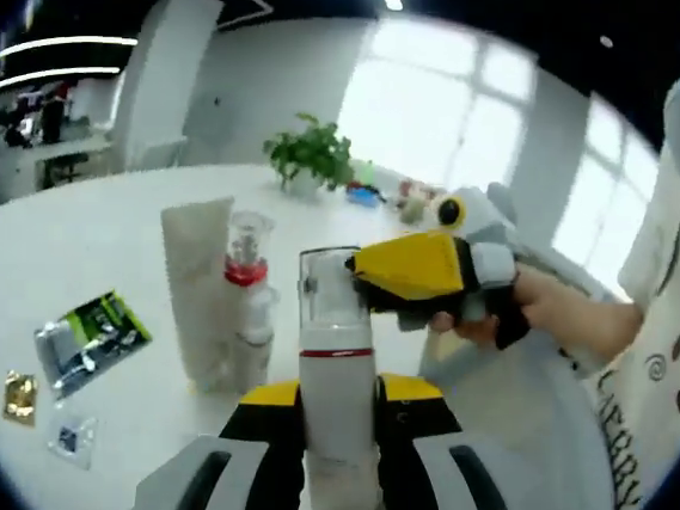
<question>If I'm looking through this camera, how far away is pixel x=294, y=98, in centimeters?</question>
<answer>234.8 centimeters</answer>
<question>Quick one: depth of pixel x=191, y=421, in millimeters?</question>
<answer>168 millimeters</answer>
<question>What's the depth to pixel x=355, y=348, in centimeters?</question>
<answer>8.3 centimeters</answer>
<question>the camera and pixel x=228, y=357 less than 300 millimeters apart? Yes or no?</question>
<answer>Yes</answer>
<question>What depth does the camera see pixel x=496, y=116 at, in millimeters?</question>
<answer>1771 millimeters</answer>
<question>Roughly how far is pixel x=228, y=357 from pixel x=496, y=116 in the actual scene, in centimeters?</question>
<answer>260.8 centimeters</answer>
